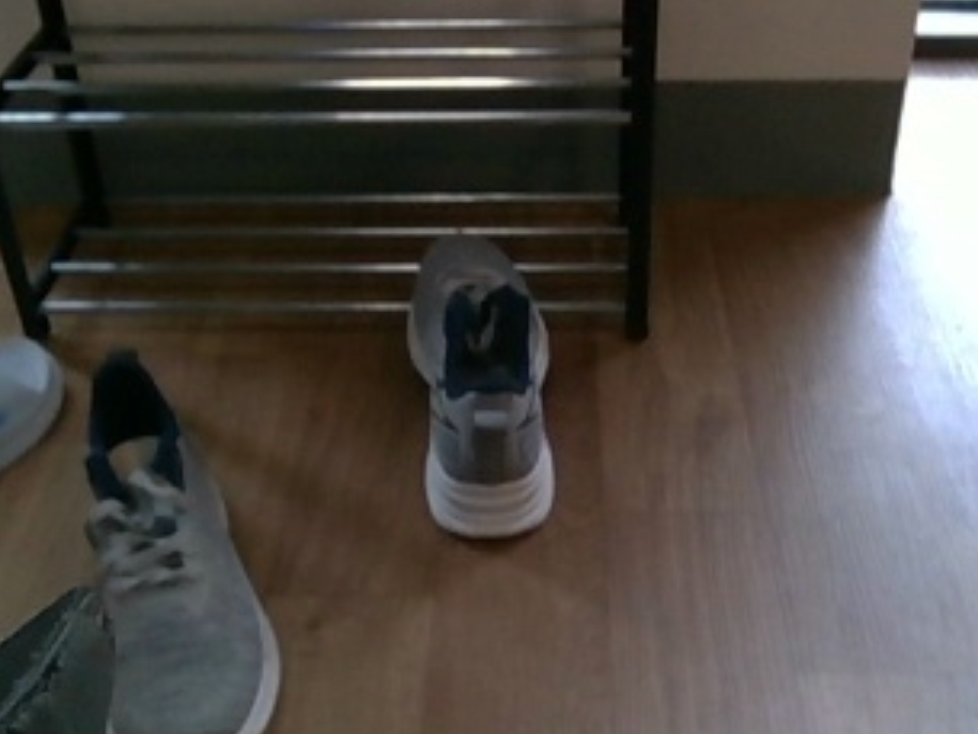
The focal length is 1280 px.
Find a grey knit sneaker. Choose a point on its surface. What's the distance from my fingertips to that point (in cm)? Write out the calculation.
Where the fingertips would meet: at (640, 635), depth ≈ 10.0 cm
Grey knit sneaker: at (479, 331), depth ≈ 85.8 cm
Ahead = object depth − fingertip depth = 85.8 − 10.0 = 75.8 cm
Right of the fingertips ≈ -4.8 cm
Down from the fingertips ≈ -3.4 cm
Total distance = √(ahead² + right² + down²) = √(75.8² + (-4.8)² + (-3.4)²) = 76.0 cm
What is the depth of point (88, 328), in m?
1.08
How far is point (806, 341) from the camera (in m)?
1.05
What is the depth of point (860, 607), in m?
0.82
